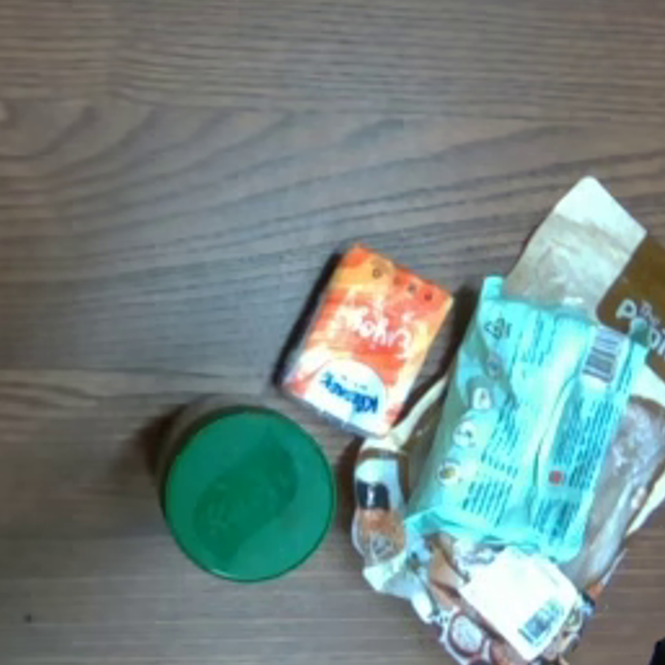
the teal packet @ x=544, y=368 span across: 7.2 centimeters
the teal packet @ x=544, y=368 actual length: 10.8 centimeters
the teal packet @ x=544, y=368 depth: 37.3 centimeters
